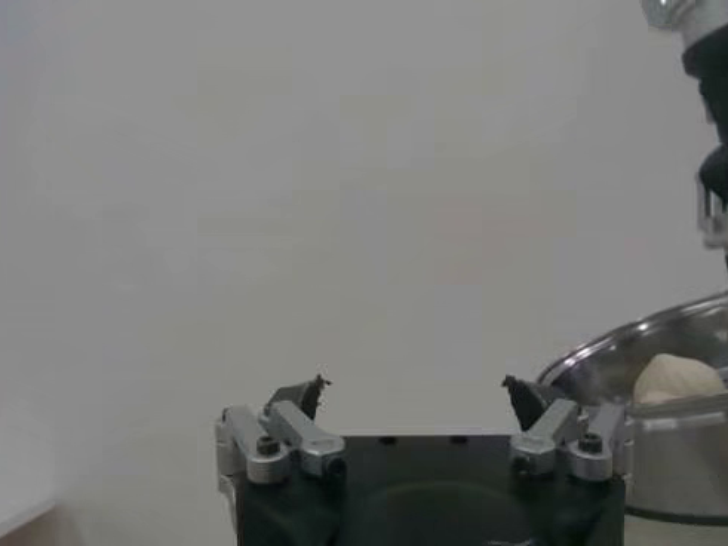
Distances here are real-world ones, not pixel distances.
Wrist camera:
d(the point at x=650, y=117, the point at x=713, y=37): 38.4 centimeters.
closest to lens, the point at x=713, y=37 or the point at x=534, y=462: The point at x=534, y=462.
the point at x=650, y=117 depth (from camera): 61.5 centimeters.
